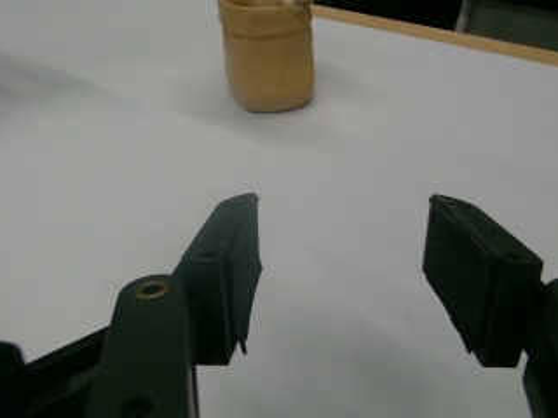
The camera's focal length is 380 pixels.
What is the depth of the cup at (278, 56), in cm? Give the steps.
True span ~ 6.5 cm
Edge pixels: (225, 56), (313, 56)
Span in the image = 313 - 225 = 88 px
Distance from the camera = focal length * true span / span in the image = 380 * 6.5 / 88 = 28.1 cm
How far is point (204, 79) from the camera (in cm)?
34.3
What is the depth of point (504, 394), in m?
0.153
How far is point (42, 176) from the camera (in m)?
0.250
